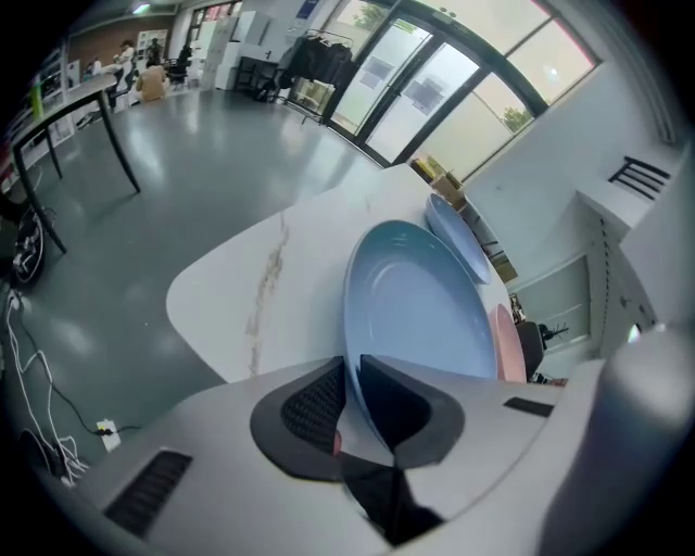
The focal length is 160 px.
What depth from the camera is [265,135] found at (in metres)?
1.45

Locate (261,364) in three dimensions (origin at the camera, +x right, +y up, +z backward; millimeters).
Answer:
(-55, -54, -87)

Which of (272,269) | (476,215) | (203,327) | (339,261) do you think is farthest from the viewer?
(476,215)

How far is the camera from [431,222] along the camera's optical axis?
287 millimetres

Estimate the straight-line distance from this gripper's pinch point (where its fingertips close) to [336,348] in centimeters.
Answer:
2.0

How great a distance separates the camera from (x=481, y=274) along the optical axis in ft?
1.14

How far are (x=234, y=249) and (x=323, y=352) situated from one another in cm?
10.1

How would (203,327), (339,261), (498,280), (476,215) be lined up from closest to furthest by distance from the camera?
(203,327), (339,261), (498,280), (476,215)

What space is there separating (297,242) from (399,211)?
0.683 feet

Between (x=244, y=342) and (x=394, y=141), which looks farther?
(x=394, y=141)

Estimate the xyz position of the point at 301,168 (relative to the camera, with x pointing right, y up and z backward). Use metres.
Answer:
(-0.500, 1.110, -1.469)

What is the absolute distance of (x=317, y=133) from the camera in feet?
6.79

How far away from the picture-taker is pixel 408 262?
201 millimetres

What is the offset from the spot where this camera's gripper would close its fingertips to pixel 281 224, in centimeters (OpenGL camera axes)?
(-6.9, 10.1, -2.7)

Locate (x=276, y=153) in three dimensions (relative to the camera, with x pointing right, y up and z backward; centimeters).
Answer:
(-76.7, 128.6, -138.7)

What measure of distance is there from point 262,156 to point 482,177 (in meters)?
2.86

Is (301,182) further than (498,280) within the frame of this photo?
Yes

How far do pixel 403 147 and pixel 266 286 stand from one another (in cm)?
317.4

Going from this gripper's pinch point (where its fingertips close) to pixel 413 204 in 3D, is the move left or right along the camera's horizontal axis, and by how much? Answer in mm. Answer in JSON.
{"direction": "right", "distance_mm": 129}

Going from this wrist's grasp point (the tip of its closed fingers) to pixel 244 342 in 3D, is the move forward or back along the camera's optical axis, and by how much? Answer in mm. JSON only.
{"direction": "back", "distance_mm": 22}

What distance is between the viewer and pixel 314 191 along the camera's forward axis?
1.41 m

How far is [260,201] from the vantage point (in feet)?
3.46

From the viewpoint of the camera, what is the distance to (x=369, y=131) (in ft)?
7.32

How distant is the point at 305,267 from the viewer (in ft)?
0.43

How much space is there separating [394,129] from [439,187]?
1293 millimetres

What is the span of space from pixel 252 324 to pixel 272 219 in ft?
0.30

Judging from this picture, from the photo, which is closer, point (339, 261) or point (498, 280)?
point (339, 261)
